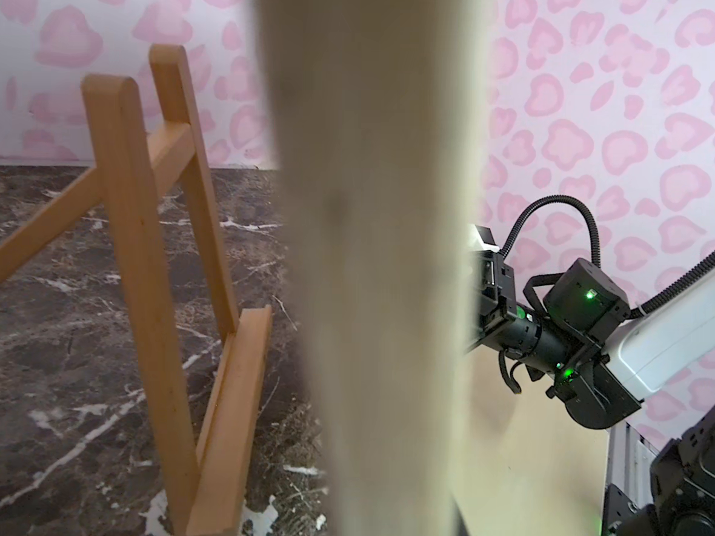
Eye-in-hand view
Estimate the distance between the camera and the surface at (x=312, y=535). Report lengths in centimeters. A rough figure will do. 33
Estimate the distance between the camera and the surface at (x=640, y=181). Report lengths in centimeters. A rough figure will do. 66
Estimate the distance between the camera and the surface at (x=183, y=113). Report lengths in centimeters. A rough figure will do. 24
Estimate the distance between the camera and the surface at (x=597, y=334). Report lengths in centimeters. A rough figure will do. 40
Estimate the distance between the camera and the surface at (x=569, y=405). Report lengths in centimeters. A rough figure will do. 41
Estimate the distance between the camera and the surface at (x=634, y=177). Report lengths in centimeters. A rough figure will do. 66
